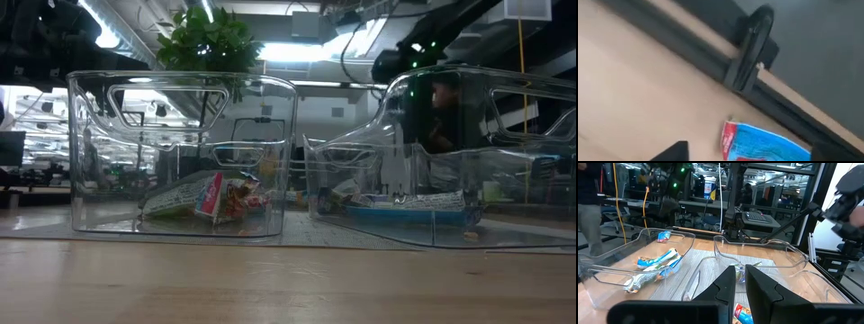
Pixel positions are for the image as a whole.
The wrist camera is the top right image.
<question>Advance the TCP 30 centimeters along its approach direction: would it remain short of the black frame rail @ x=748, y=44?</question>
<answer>no</answer>
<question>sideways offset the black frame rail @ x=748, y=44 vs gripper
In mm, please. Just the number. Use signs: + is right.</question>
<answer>14</answer>
